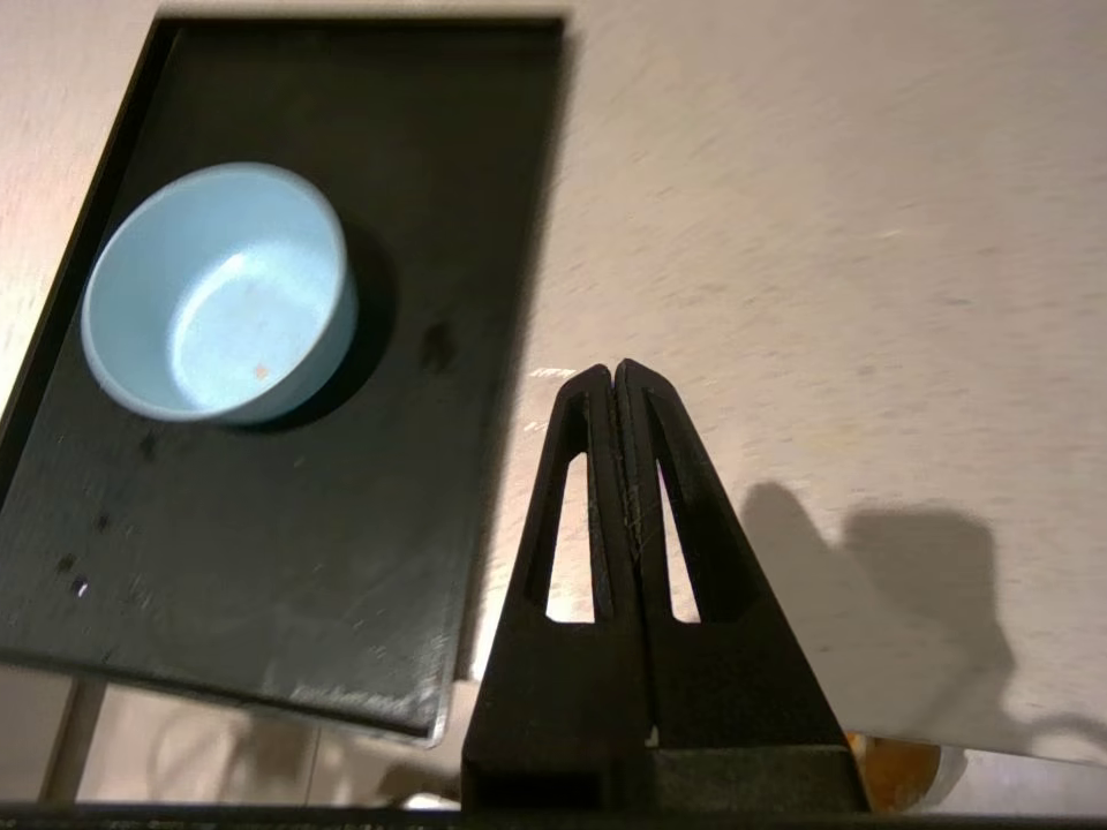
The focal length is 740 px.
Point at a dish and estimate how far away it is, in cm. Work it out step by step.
Location: (218, 295)
Edges: (82, 294), (356, 294)
Size in pixels = 356 − 82 = 274 px
True size ≈ 13.3 cm
Depth = focal length × true size ÷ size in pixels = 740 × 13.3 ÷ 274 = 35.9 cm
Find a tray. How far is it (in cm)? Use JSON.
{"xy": [275, 542], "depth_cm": 33.2}
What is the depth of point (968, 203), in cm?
35.1
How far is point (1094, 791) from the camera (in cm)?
26.8
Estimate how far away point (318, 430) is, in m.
0.35
